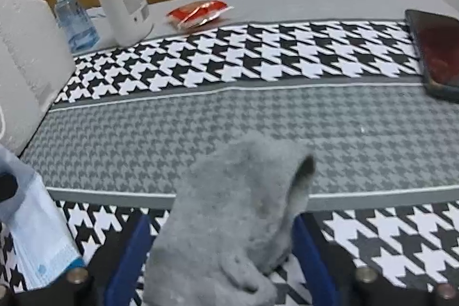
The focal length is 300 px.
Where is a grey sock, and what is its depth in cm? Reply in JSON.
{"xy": [235, 228], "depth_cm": 12.8}
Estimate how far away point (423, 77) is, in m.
0.20
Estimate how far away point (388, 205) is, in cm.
14.4
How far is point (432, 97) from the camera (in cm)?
19.1
